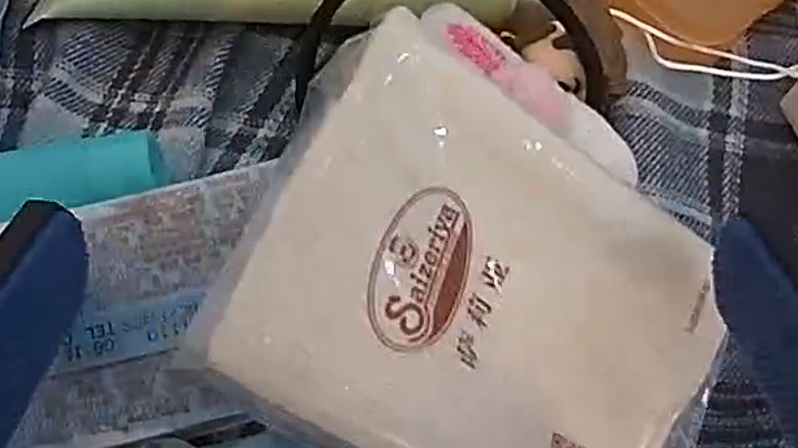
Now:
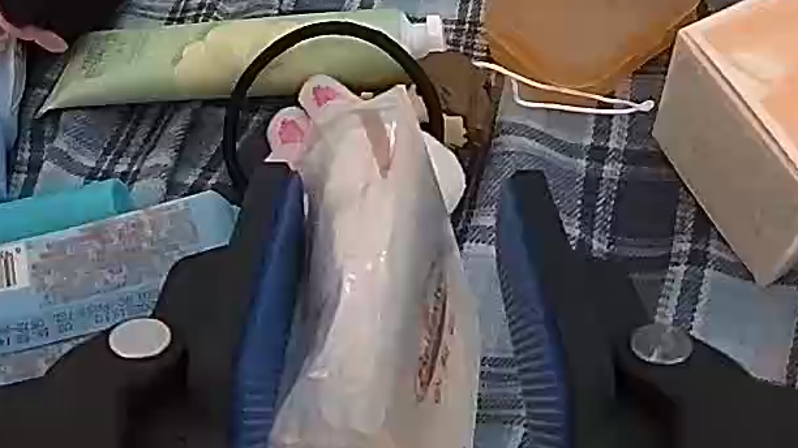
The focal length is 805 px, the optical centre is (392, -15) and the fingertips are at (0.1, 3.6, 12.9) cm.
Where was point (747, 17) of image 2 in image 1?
out of view
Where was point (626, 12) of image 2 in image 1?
out of view
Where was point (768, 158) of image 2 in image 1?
out of view
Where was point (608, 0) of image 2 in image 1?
out of view
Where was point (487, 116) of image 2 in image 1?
[620, 74]
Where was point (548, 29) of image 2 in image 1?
out of view
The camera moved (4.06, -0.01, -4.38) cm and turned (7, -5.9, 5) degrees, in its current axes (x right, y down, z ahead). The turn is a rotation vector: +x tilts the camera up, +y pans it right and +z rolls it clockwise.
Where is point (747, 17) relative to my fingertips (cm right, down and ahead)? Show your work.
Match in image 1: out of view, so can't triangulate
Estimated depth ~ 16.6 cm
Right of the camera ~ 7.9 cm
Down from the camera ~ 0.7 cm
From the fingertips = (right, down, depth) - fingertips = (7.9, 0.7, 16.6) - (0.1, 3.6, 12.9) = (7.8, -2.9, 3.7) cm
Between the fingers? no
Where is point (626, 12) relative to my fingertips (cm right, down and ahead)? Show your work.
Match in image 1: out of view, so can't triangulate
Estimated depth ~ 21.1 cm
Right of the camera ~ 6.3 cm
Down from the camera ~ 0.7 cm
From the fingertips = (right, down, depth) - fingertips = (6.3, 0.7, 21.1) - (0.1, 3.6, 12.9) = (6.2, -2.9, 8.2) cm
Between the fingers? no
